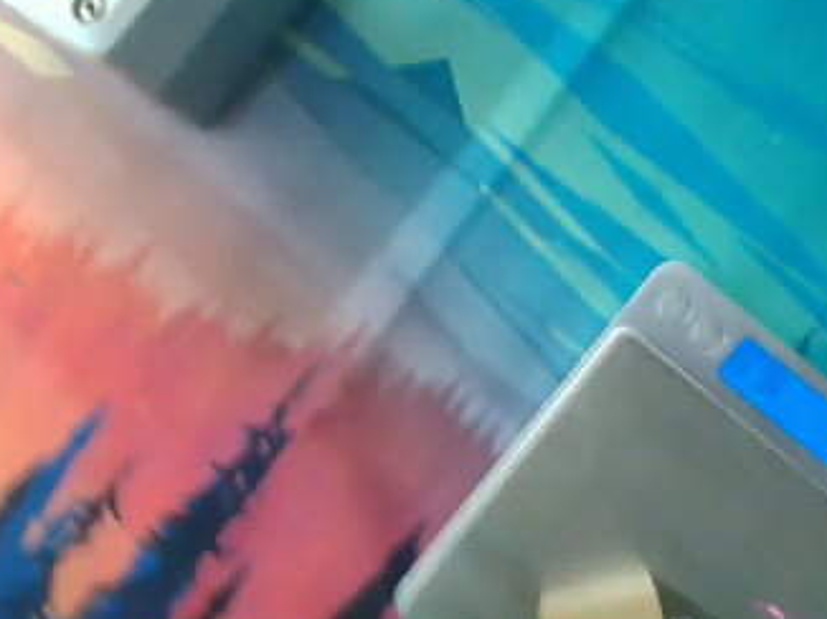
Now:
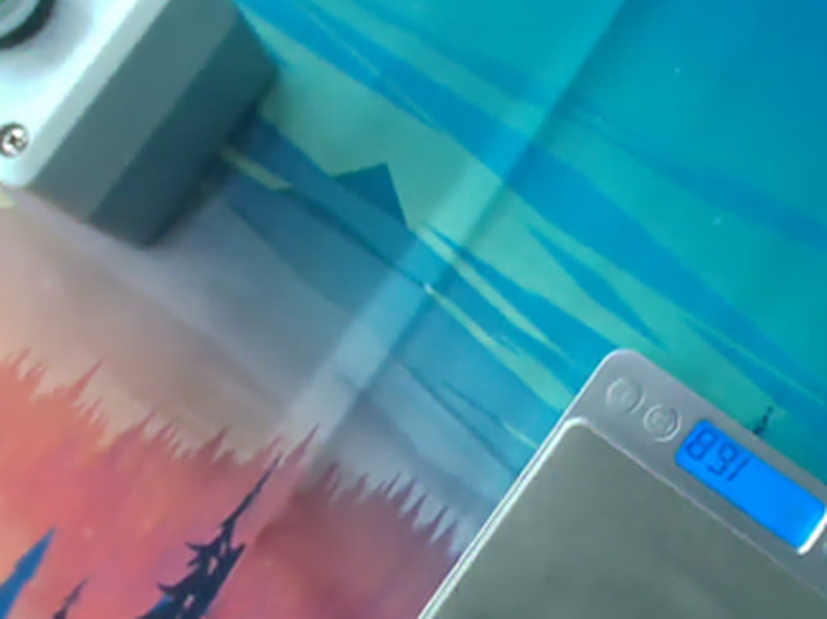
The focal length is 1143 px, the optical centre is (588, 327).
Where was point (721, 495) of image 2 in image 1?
[762, 411]
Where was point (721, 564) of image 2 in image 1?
[757, 477]
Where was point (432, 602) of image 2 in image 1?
[471, 501]
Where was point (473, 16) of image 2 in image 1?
out of view
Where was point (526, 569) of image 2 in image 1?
[568, 469]
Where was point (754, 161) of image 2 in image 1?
[817, 81]
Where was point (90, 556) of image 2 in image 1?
[141, 430]
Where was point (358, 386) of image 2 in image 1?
[411, 282]
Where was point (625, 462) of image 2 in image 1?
[670, 373]
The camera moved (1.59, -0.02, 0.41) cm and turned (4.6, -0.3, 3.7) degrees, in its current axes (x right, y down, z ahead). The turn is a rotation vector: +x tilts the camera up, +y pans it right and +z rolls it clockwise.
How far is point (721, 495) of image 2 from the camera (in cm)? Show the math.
Match in image 1: (762, 411)
Lens distortion: small
With the camera's turn undone = (762, 411) rotated by (-4.6, 0.3, -3.7) degrees = (778, 492)
Disparity in x = 778 − 721 = 57 px
Pixels from centre = 778 − 588 = 190 px
Depth = (focal length × move right − pixels from centre × move ahead) ÷ disparity = (1143 × 1.59 − 190 × 0.41) ÷ 57 = (1817.37 − 77.9) ÷ 57 = 1739.47 ÷ 57 = 30.5 cm
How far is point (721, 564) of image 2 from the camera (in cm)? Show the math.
Match in image 1: (757, 477)
Lens distortion: small
With the camera's turn undone = (757, 477) rotated by (-4.6, 0.3, -3.7) degrees = (778, 560)
Disparity in x = 778 − 721 = 57 px
Pixels from centre = 778 − 588 = 190 px
Depth = (focal length × move right − pixels from centre × move ahead) ÷ disparity = (1143 × 1.59 − 190 × 0.41) ÷ 57 = (1817.37 − 77.9) ÷ 57 = 1739.47 ÷ 57 = 30.5 cm
